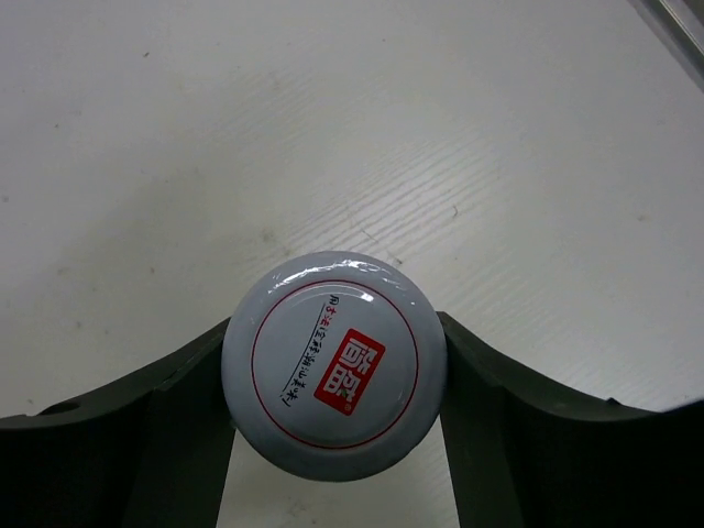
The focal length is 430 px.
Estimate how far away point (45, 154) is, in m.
0.226
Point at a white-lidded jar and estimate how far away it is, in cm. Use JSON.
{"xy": [332, 364], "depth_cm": 10.6}
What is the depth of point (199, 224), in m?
0.219
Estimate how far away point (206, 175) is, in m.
0.222
